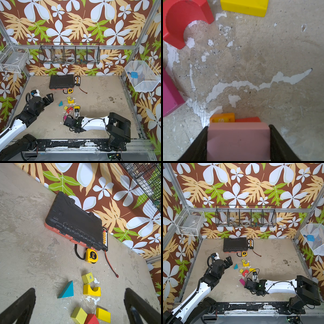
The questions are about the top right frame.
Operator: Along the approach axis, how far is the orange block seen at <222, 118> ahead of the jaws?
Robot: 0.5 inches
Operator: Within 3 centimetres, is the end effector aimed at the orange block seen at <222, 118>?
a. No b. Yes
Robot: b
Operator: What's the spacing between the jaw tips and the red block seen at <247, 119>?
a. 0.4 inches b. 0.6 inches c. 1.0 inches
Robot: c
